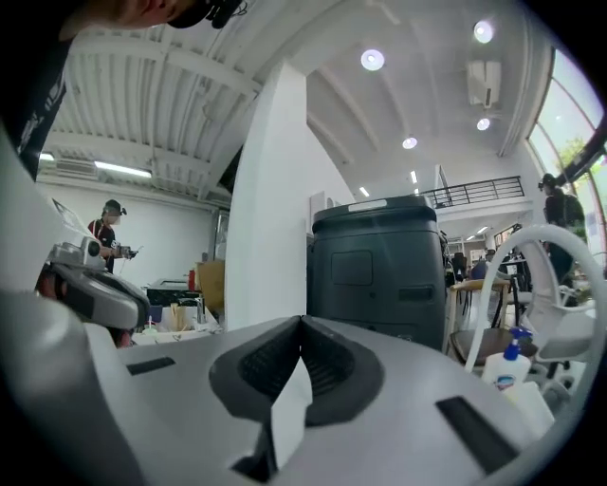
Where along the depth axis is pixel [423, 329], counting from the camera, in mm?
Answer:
346
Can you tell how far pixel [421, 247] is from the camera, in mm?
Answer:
400
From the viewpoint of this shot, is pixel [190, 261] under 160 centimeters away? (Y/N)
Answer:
N
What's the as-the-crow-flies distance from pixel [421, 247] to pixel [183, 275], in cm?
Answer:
406
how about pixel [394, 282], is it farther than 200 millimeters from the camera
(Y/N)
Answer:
Y
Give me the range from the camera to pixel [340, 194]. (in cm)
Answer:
264
